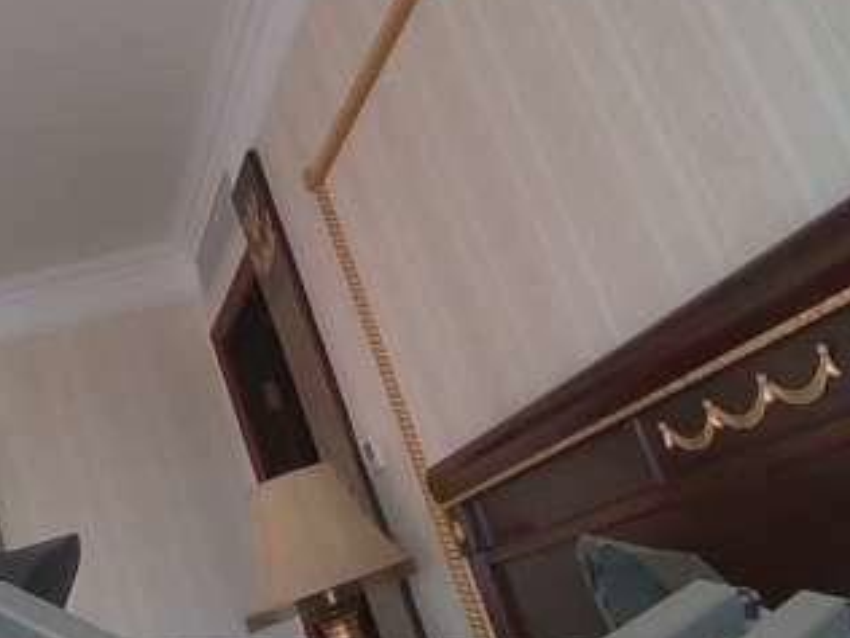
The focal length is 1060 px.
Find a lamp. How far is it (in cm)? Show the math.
Pixel: (321, 542)
Edges: (260, 556), (405, 552)
Size in pixels = √((405 − 260)² + (556 − 552)²) = 145 px
Physical size ≈ 34.8 cm
Distance from the camera = focal length × physical size ÷ size in pixels = 1060 × 34.8 ÷ 145 = 254.4 cm
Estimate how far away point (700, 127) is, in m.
1.328
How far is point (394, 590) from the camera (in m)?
2.779
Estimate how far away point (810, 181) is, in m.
1.183
